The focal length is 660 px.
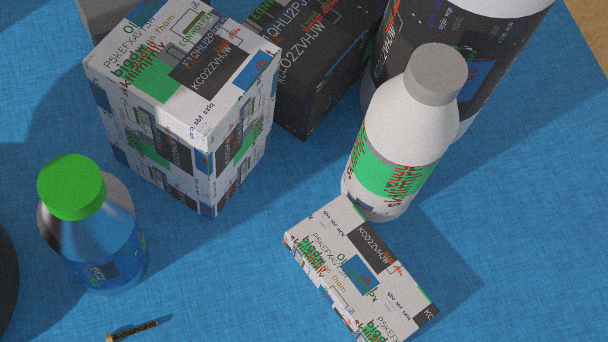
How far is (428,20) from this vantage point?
363mm

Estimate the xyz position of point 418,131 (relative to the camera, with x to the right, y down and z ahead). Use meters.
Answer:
(0.061, -0.021, 0.348)

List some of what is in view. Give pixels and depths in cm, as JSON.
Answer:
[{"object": "box", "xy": [359, 274], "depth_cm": 41.5}, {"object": "bottle", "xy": [405, 133], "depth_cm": 35.0}, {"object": "bolt", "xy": [129, 332], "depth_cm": 40.0}]

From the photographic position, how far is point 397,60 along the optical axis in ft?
1.341

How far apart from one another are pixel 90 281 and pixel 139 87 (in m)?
0.123

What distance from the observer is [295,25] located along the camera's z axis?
16.84 inches

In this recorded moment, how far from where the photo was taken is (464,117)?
1.458 ft

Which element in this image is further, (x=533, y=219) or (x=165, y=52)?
(x=533, y=219)

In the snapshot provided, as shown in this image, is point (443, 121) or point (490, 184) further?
point (490, 184)

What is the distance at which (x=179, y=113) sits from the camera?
33.7 centimetres

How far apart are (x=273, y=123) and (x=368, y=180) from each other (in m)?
0.103

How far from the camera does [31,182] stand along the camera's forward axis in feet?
1.443

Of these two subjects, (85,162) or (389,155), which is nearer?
(85,162)

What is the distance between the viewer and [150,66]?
34.7 centimetres

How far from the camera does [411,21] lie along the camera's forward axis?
376mm

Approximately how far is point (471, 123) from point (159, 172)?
0.770 ft

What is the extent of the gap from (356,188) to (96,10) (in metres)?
0.215

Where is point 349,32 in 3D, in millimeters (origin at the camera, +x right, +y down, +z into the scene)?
(30, -91, 430)
